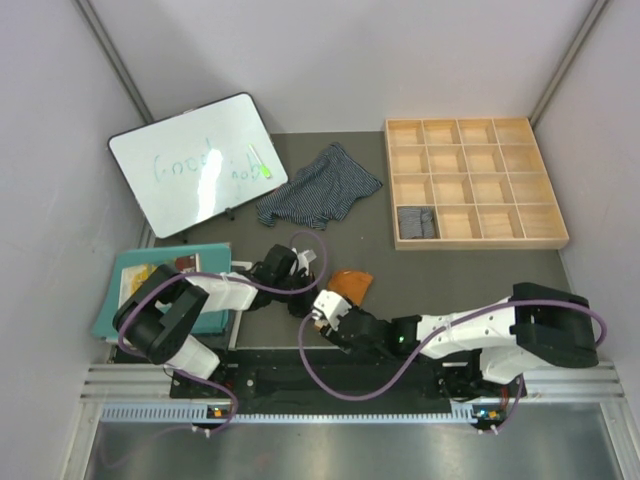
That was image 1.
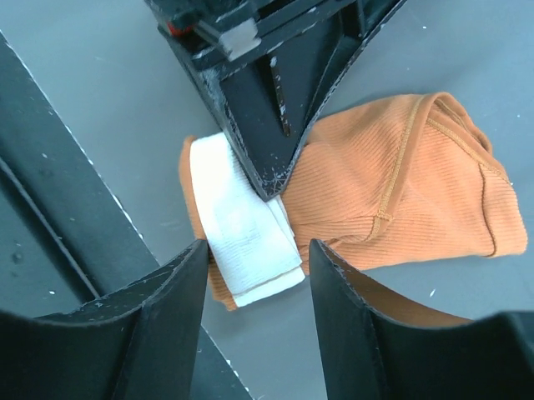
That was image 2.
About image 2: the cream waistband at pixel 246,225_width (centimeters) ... 3.9
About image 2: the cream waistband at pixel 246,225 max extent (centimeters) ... 8.0
